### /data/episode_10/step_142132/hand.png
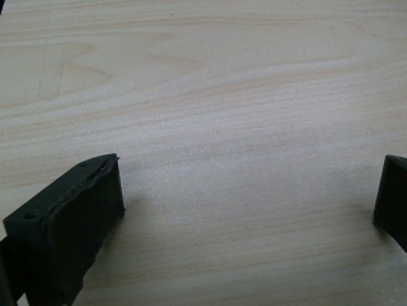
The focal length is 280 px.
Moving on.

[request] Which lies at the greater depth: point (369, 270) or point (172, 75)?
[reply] Point (172, 75)
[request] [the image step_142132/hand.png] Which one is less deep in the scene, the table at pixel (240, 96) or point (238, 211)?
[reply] Point (238, 211)
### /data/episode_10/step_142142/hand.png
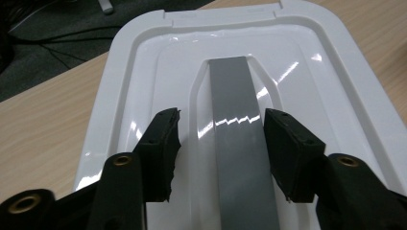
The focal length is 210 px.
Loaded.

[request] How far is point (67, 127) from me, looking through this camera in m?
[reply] 0.276 meters
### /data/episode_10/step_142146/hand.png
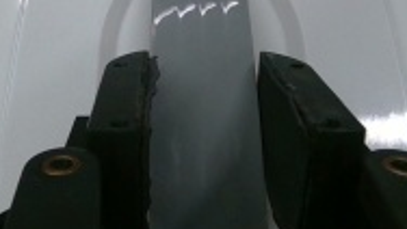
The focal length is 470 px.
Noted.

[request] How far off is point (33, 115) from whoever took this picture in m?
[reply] 0.158 meters
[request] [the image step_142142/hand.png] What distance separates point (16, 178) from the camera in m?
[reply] 0.246 meters
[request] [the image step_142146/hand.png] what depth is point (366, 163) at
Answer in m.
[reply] 0.075 meters
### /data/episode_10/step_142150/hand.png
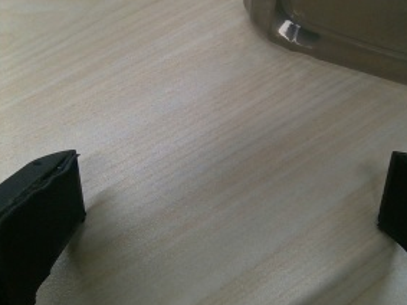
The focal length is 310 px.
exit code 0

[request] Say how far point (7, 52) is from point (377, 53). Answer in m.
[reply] 0.156 meters
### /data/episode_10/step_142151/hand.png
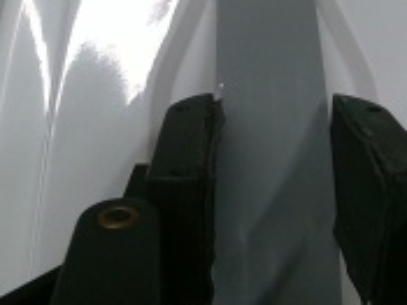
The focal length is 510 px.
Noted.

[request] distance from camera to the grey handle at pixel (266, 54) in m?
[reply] 0.106 meters
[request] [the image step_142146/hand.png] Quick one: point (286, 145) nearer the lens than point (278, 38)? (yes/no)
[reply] Yes
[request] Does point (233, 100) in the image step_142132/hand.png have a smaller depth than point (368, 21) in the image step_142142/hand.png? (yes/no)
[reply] Yes
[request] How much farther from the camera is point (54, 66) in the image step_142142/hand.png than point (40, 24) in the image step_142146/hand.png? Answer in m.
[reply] 1.064 meters
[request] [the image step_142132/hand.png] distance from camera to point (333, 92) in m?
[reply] 0.121 meters
